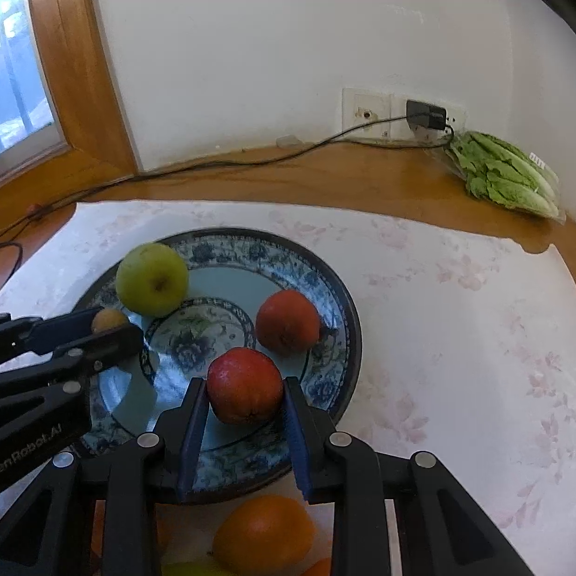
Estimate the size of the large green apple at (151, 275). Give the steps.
Real span ≈ 4.2 cm
Opposite edges: (147, 316), (156, 242)
Span in pixels = √((156 − 147)² + (316 − 242)²) = 75 px
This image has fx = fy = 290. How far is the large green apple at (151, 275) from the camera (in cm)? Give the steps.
Distance from the camera = focal length × real span ÷ span in pixels = 290 × 4.2 ÷ 75 = 16.2 cm
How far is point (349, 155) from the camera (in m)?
0.342
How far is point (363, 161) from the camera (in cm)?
32.7
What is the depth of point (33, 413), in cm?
6.8
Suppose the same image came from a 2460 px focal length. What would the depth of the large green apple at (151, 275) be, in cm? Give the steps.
Distance from the camera = focal length × real span ÷ span in pixels = 2460 × 4.2 ÷ 75 = 137.8 cm
